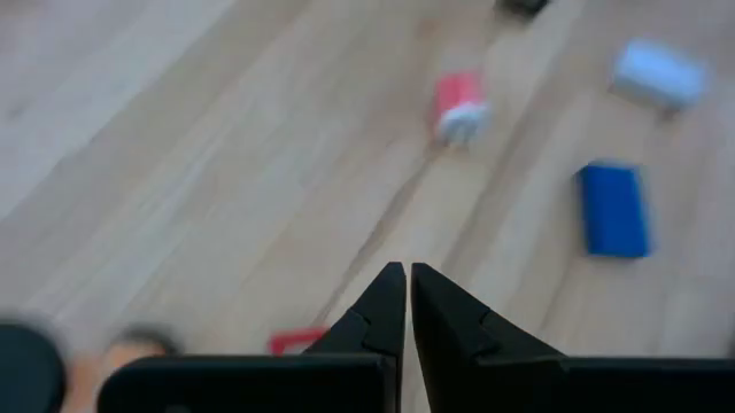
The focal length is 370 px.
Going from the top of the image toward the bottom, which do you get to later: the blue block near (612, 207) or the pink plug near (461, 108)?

The blue block.

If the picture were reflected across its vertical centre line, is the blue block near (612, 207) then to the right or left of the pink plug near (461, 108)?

Left.

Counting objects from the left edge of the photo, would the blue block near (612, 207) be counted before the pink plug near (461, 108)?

No.

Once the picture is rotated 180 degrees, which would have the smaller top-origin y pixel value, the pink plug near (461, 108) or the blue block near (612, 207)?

The blue block.

